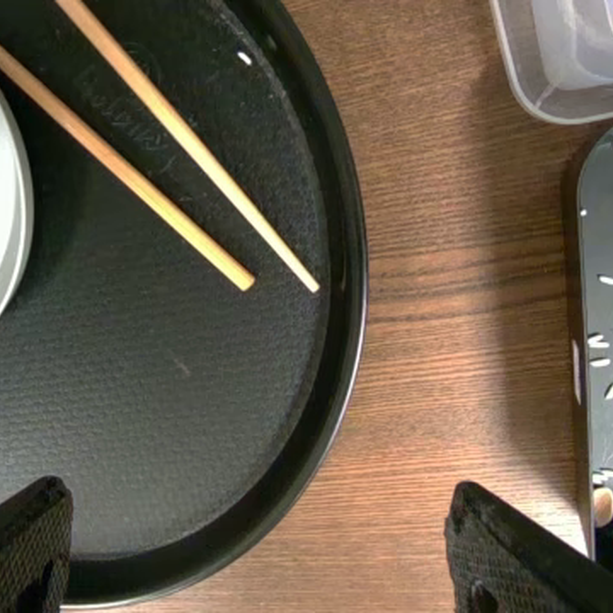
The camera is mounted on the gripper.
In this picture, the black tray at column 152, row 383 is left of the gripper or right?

left

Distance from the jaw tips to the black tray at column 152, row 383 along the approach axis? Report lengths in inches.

about 6.2 inches

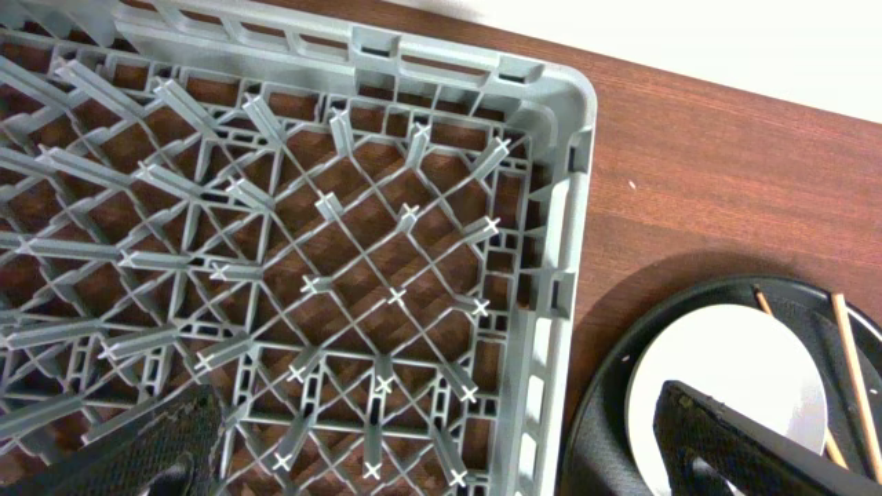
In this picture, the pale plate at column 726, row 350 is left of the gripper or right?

right

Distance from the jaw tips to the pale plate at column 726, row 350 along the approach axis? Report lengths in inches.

about 9.6 inches

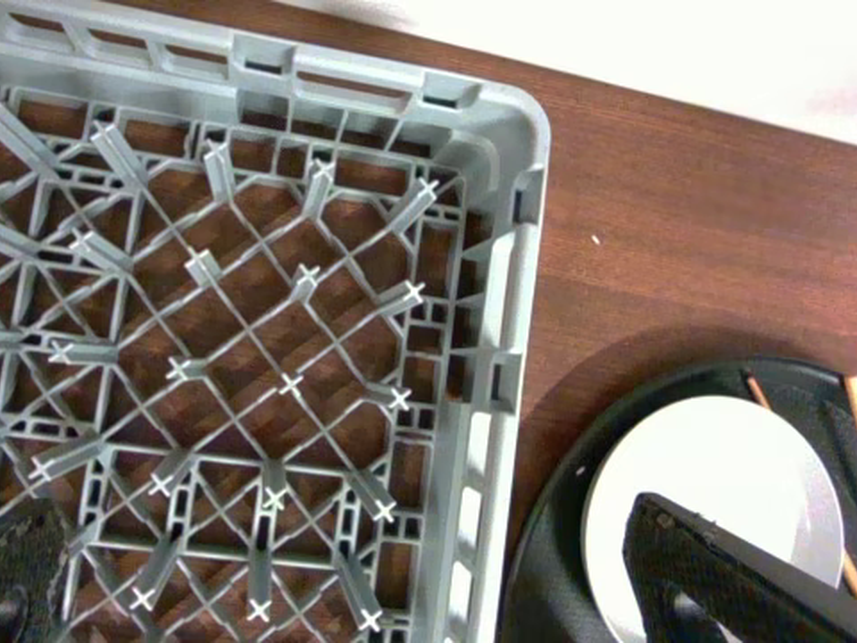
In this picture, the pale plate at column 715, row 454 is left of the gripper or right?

right

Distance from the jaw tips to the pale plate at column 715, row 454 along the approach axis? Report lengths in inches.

about 9.6 inches

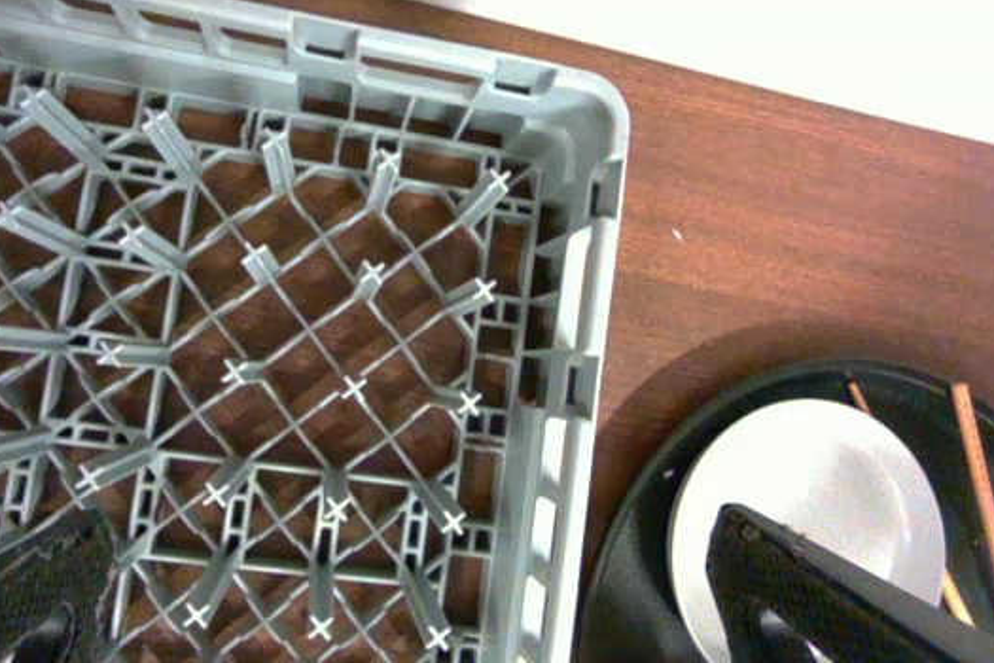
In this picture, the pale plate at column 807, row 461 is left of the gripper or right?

right

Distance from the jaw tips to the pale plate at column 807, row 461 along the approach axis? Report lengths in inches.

about 9.6 inches

